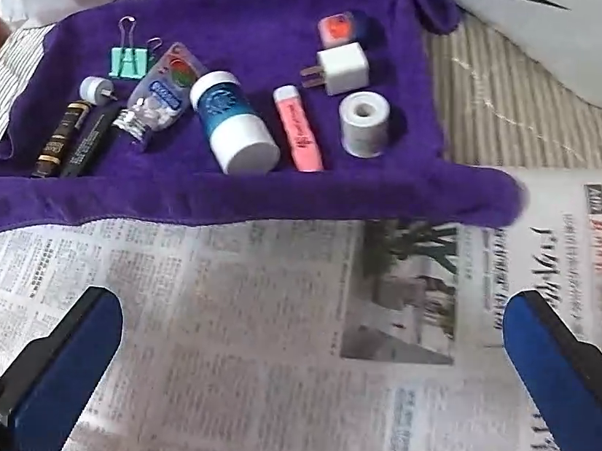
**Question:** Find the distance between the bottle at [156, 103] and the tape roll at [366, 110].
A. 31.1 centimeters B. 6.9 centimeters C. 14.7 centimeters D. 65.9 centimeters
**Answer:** C.

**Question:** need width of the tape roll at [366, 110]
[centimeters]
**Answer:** 2.8 centimeters.

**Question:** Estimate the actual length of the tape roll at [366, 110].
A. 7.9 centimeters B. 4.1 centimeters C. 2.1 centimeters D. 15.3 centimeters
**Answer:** B.

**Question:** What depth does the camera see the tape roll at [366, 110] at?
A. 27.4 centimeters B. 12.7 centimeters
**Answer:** A.

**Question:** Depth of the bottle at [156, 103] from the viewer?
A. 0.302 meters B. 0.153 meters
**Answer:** A.

